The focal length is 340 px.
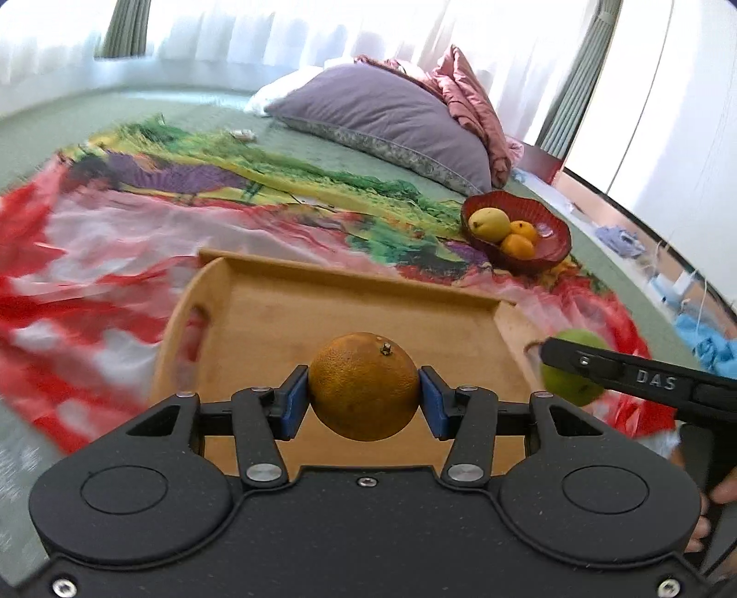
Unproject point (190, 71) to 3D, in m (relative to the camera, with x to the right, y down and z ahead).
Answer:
(-0.811, -1.006, 1.194)

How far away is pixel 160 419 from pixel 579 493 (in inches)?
4.01

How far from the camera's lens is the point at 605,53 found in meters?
1.115

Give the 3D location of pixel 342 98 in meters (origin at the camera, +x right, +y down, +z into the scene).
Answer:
(-0.067, -0.526, 0.840)

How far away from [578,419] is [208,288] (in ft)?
0.884

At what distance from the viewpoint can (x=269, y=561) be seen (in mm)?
38

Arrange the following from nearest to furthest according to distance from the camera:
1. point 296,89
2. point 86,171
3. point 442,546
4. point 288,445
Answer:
point 442,546
point 288,445
point 86,171
point 296,89

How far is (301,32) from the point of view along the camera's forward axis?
117.2cm

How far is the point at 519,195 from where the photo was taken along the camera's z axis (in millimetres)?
1060

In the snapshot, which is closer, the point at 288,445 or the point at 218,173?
the point at 288,445

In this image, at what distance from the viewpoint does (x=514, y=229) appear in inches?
22.96

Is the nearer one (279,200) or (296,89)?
(279,200)

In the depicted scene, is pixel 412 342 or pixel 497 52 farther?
pixel 497 52

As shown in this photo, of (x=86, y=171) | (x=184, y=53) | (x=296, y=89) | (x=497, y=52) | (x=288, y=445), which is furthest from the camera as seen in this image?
(x=497, y=52)

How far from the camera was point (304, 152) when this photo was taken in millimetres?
723

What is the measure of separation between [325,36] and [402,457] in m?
1.581

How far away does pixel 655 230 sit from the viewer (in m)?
0.953

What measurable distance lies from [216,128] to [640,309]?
43.92 inches

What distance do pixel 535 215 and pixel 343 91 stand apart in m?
0.611

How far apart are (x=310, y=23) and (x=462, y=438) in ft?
5.336

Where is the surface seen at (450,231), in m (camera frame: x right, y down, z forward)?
(0.142, -0.099, 0.565)

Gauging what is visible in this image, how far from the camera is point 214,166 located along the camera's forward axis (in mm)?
486

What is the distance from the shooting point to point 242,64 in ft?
4.015
